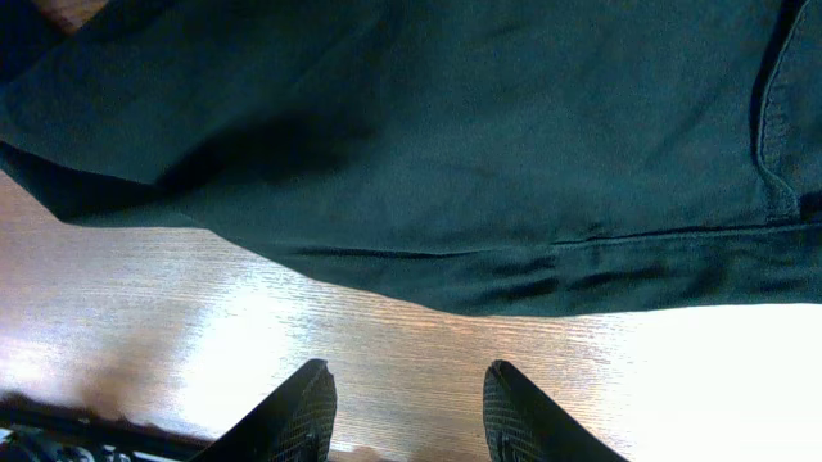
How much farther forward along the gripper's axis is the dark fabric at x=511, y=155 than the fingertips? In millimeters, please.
Counting only the direction the gripper points, the dark fabric at x=511, y=155 is ahead of the jaw tips by 113 mm.
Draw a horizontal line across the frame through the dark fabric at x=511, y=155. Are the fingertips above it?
No.
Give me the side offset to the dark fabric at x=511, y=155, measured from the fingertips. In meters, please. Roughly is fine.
With respect to the gripper tips, the lateral displacement of the dark fabric at x=511, y=155 is 0.05 m right.
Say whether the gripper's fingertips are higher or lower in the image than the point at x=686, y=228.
The gripper's fingertips are lower in the image.
